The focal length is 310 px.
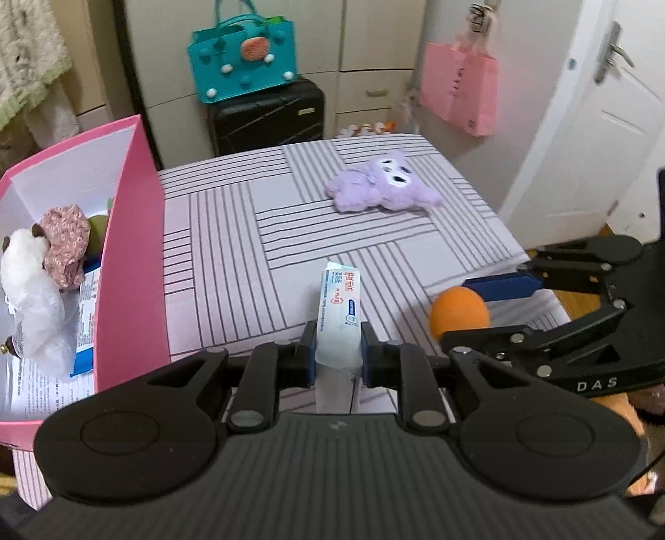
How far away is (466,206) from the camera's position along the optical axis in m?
0.360

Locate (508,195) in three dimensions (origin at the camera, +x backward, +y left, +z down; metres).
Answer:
(-0.884, -0.563, -0.198)

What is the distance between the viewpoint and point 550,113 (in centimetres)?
63.3

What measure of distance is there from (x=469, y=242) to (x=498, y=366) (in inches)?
10.18

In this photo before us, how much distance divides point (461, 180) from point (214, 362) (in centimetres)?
39.6

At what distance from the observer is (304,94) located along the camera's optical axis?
2.733 ft

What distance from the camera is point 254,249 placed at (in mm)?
293

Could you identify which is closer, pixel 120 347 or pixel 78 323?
pixel 120 347

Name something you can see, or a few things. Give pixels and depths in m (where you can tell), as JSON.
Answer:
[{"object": "white door", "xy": [602, 124]}, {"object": "white tissue pack", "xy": [337, 315], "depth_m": 0.150}, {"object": "black suitcase", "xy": [270, 121], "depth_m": 0.833}, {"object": "purple plush toy", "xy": [386, 185], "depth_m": 0.316}, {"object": "striped bed sheet", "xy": [258, 233], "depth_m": 0.306}, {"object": "white plush", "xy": [25, 273]}]

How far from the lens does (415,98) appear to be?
1132 mm

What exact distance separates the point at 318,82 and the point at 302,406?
111.3 centimetres

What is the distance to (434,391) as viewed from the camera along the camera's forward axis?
0.073 m

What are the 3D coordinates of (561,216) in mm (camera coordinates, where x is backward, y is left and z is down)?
(-1055, -960, -172)

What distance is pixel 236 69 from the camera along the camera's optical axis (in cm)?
71.2

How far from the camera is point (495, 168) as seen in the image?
90.0 cm

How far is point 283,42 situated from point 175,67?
0.361m

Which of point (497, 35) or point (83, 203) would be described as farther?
point (497, 35)

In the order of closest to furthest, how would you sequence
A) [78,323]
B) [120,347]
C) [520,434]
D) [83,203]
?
1. [520,434]
2. [120,347]
3. [78,323]
4. [83,203]
